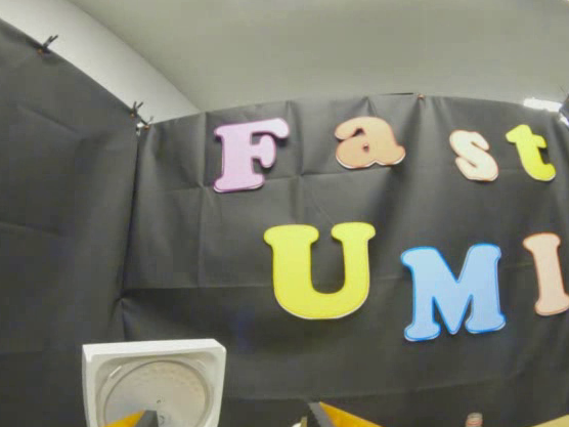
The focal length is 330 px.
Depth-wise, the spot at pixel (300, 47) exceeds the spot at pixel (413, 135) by 140.1 cm.
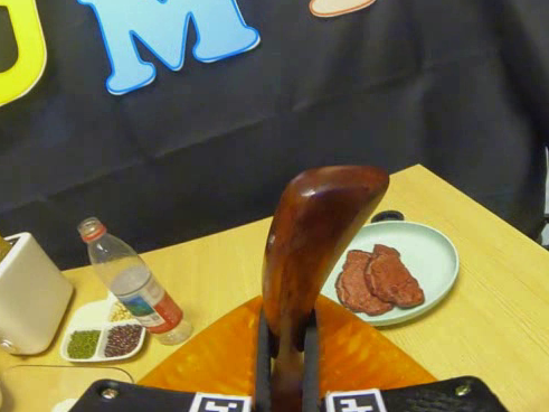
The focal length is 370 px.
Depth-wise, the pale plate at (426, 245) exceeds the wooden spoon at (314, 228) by 37.2 cm.
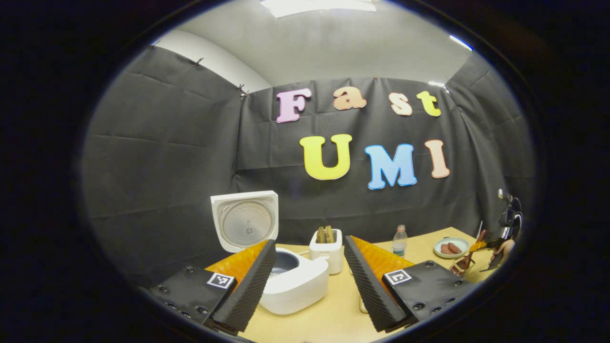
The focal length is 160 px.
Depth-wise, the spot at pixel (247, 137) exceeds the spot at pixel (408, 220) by 37.8 cm.
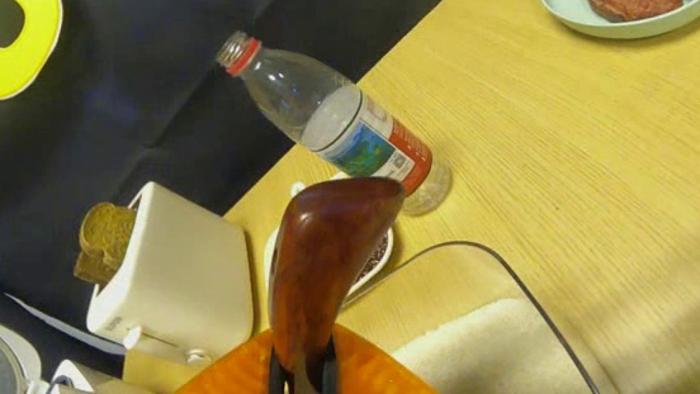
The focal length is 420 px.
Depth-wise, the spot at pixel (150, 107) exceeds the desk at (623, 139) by 38.5 cm.
